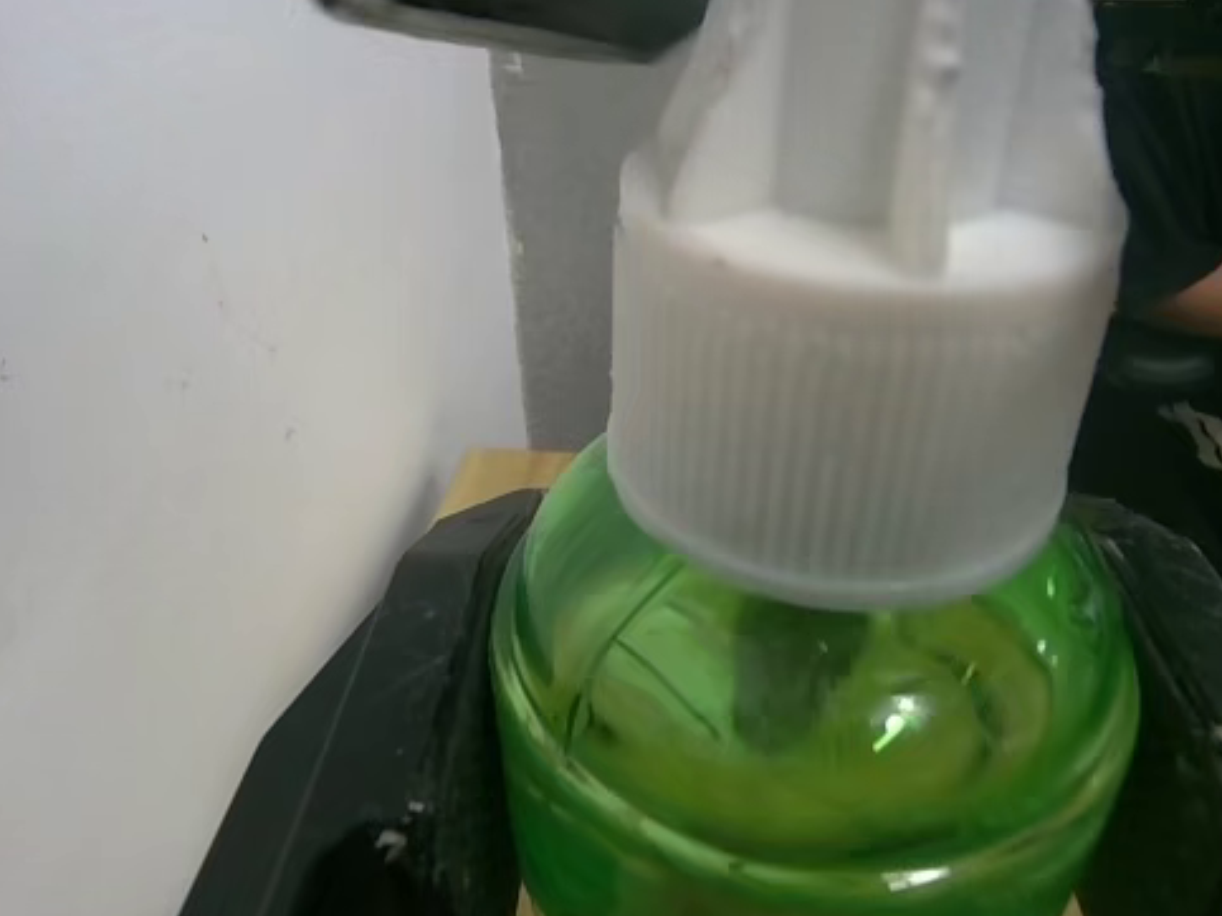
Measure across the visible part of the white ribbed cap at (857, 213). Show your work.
Real span ≈ 2.9 cm
Edge pixels: (622, 207), (1120, 221)
Span in pixels = √((1120 - 622)² + (221 - 207)²) = 498 px
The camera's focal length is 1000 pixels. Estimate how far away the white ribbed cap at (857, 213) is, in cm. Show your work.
Depth = focal length · real span / span in pixels = 1000 · 2.9 / 498 = 5.8 cm
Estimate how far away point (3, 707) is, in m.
0.234
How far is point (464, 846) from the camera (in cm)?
6.1
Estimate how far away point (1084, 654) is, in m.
0.064
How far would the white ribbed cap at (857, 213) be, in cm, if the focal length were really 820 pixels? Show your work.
Depth = focal length · real span / span in pixels = 820 · 2.9 / 498 = 4.8 cm
